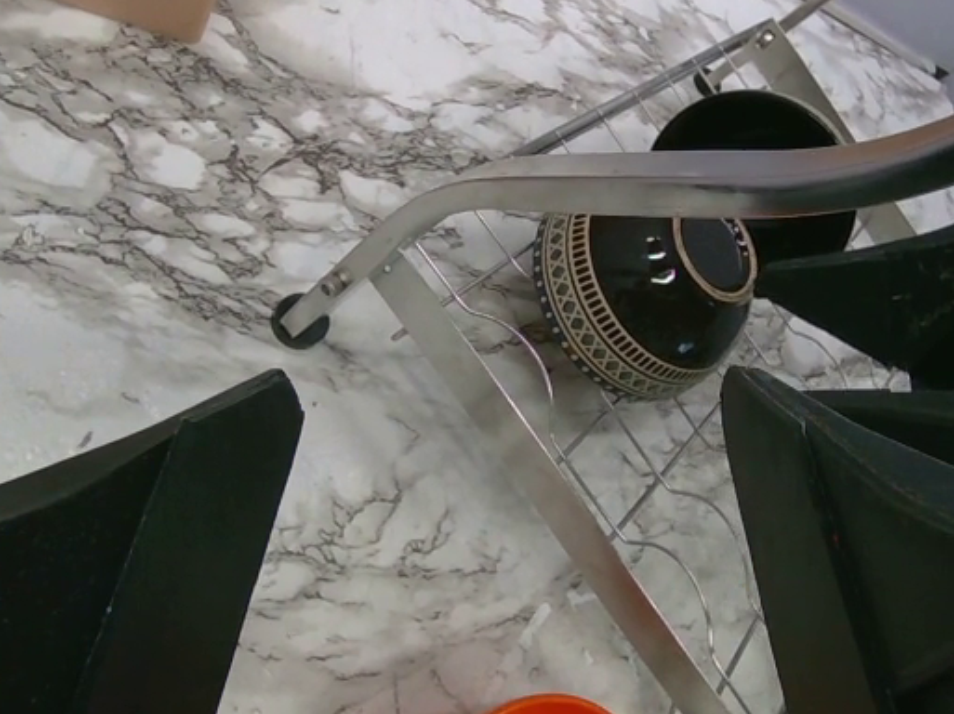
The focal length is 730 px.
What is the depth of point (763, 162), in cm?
14.7
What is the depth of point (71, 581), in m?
0.077
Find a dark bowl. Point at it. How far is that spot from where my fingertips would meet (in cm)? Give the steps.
Where the fingertips would meet: pixel (508, 383), depth ≈ 14.9 cm
Dark bowl: pixel (642, 296), depth ≈ 30.4 cm
Ahead = object depth − fingertip depth = 30.4 − 14.9 = 15.5 cm
Right of the fingertips ≈ 4.8 cm
Down from the fingertips ≈ -1.7 cm
Distance = √(ahead² + right² + down²) = √(15.5² + 4.8² + (-1.7)²) = 16.3 cm
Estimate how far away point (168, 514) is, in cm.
9.7
